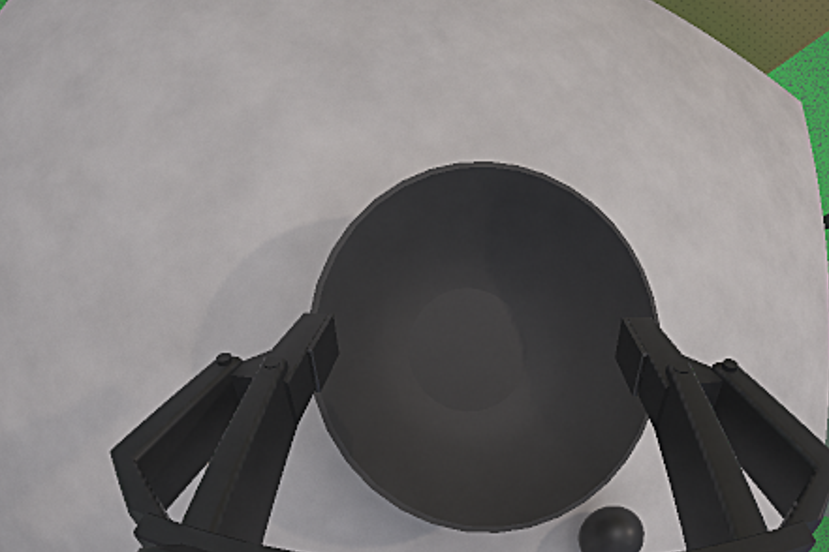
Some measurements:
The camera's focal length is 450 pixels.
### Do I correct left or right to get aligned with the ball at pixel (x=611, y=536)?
right

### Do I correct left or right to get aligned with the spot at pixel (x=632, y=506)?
right

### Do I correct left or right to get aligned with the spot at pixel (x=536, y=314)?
right

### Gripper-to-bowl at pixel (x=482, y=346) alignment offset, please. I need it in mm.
2 to the right, 71 down

